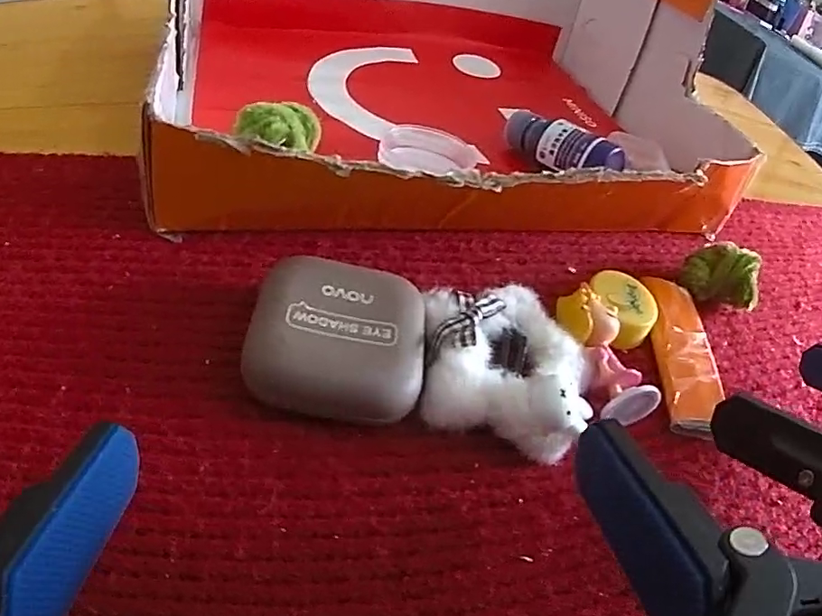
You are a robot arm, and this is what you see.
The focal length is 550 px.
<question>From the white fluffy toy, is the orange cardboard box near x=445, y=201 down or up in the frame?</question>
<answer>up</answer>
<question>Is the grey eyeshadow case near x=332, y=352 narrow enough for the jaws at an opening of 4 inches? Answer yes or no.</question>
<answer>Yes.</answer>
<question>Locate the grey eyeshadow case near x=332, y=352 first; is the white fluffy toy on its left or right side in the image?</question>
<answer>right</answer>
